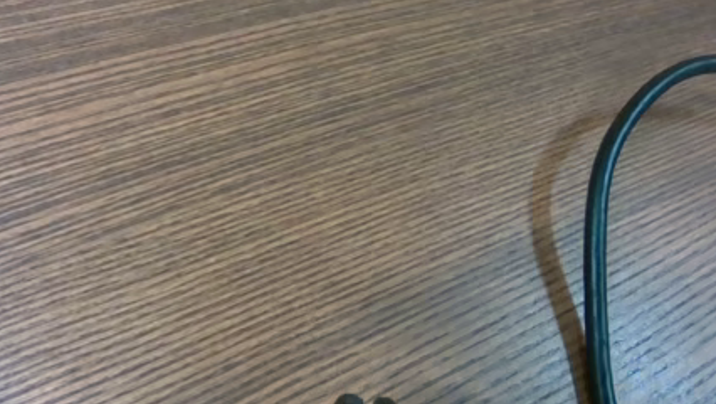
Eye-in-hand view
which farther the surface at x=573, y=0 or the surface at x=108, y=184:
surface at x=573, y=0
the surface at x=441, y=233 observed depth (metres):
0.15
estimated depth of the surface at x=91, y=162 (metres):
0.14
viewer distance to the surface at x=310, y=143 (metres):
0.15
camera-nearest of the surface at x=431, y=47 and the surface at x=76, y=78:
surface at x=76, y=78
